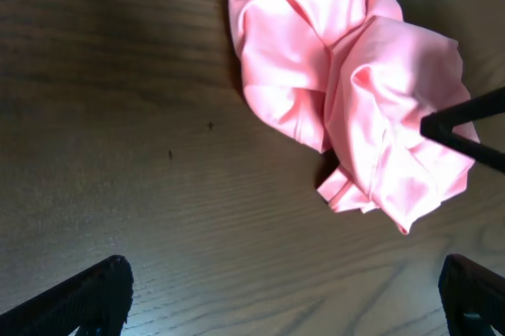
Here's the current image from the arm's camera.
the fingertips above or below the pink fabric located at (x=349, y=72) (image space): below
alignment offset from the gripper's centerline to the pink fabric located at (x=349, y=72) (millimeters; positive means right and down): (53, -22)
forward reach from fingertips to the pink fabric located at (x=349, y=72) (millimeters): 176
